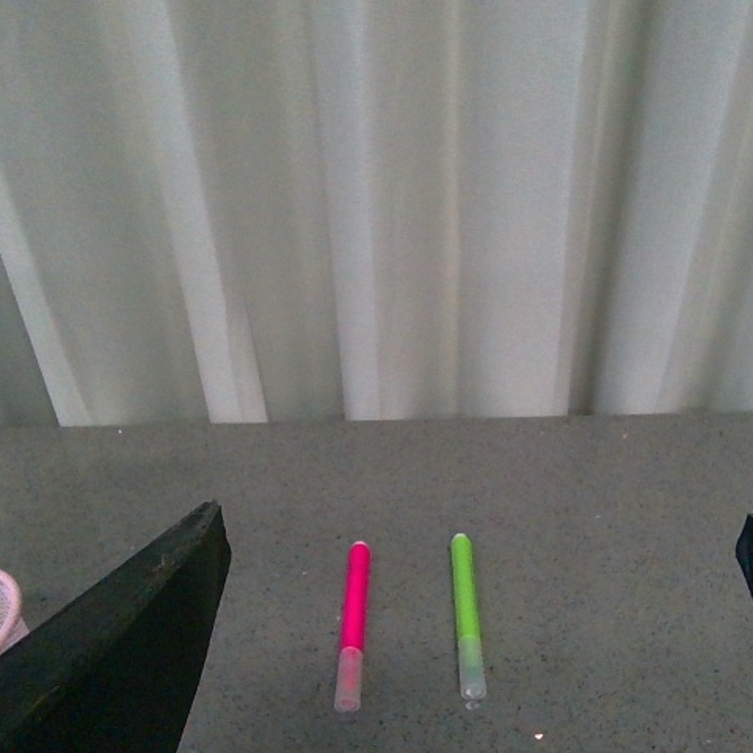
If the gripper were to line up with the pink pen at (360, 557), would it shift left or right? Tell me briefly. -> Looks like left.
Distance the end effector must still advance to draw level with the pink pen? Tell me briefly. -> Estimated 26.8 cm.
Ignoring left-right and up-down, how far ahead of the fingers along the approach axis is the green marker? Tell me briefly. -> Roughly 21.2 cm ahead of the tips.
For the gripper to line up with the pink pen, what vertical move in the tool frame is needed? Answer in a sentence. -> I'd say 28.2 cm down.
